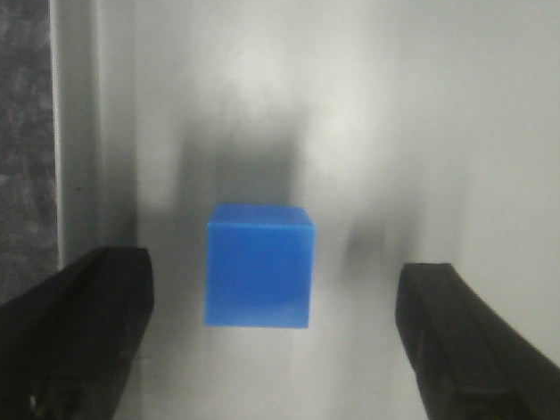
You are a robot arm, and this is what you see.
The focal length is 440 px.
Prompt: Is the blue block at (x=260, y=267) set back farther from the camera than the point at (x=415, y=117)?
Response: no

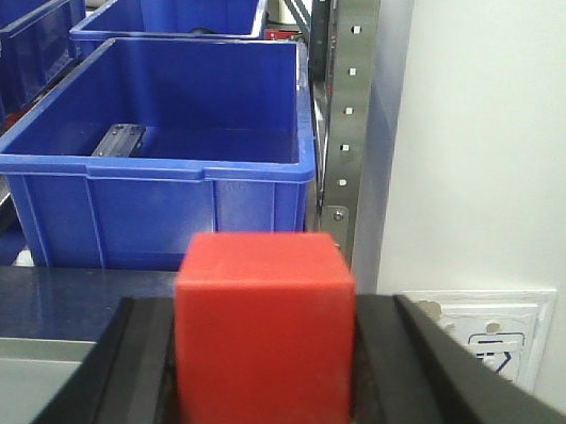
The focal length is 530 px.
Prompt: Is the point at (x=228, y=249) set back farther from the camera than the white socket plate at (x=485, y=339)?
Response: no

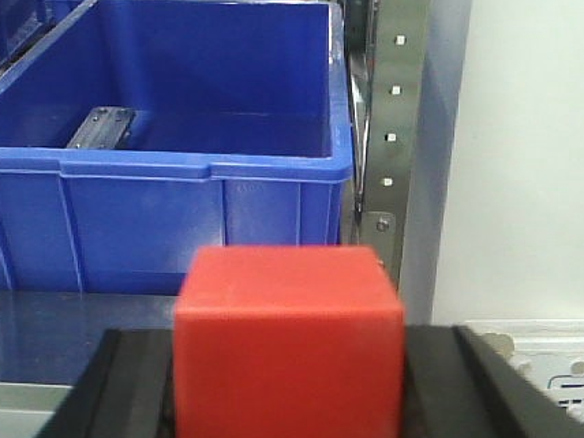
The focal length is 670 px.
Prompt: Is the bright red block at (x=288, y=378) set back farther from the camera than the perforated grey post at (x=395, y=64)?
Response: no

